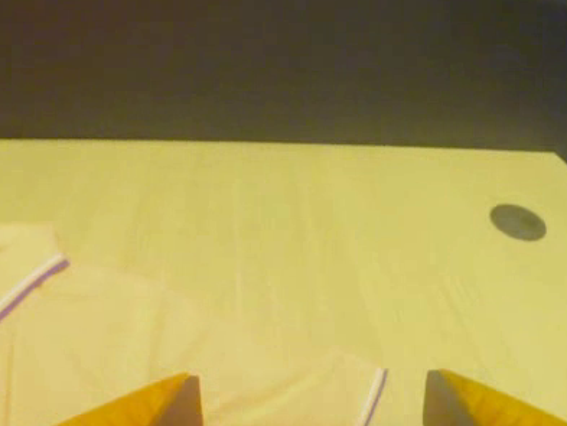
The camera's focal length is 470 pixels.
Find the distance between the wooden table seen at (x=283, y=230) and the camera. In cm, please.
33.9
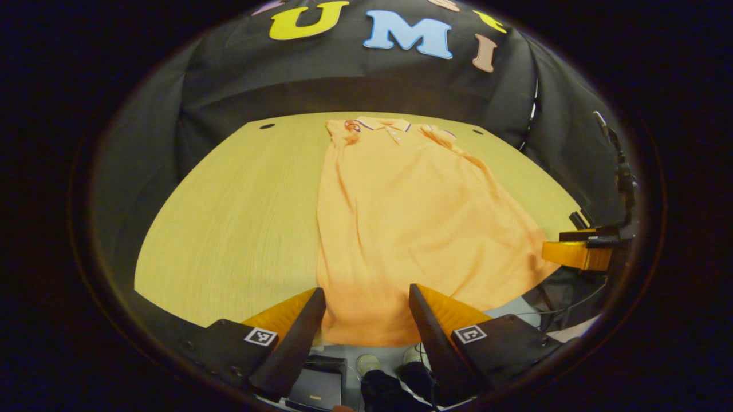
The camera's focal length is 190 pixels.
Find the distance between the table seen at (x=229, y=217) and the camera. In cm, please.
22.4
